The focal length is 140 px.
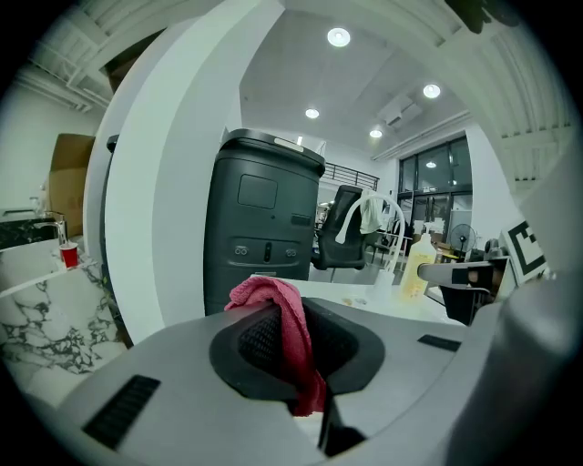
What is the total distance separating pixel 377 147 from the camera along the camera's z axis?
5.532 metres

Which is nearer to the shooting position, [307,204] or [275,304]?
[275,304]

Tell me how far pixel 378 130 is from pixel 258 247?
731.6 cm

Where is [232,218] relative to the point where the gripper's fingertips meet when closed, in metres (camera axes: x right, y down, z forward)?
(-0.247, -0.107, 0.421)

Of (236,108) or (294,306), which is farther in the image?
(236,108)

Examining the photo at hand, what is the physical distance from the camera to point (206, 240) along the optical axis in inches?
20.67

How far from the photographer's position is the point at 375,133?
4.840 metres

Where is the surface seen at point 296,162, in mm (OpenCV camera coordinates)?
(21, -320, 594)

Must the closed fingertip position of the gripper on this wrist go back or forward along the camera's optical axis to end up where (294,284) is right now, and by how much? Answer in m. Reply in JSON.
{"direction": "forward", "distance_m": 0.339}

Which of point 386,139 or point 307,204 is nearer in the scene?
point 307,204

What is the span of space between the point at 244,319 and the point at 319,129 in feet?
21.835

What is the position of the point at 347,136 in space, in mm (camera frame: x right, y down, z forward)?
(2484, -4265, 5219)

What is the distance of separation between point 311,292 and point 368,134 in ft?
24.207

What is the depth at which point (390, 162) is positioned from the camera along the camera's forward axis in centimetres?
567.3

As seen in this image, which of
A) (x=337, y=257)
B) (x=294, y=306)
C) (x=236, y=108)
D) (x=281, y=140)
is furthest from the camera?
(x=236, y=108)

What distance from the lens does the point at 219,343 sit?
0.047 m

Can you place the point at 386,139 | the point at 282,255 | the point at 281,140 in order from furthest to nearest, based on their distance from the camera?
the point at 386,139 > the point at 282,255 > the point at 281,140

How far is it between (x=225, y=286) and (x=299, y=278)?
37.5 cm

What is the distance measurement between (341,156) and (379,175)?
2435 mm

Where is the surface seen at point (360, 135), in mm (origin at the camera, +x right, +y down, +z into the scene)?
(3081, -4385, 5106)

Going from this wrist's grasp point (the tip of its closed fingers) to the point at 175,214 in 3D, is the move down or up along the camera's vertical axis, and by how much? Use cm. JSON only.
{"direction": "up", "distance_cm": 9.7}

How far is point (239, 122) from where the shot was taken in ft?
8.172

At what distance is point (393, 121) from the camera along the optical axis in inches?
145.49

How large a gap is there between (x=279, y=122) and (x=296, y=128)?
0.742 m

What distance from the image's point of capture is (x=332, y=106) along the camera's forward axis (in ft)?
13.278

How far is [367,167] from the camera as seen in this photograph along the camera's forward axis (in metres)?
6.089

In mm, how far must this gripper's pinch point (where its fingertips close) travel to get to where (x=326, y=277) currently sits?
1800
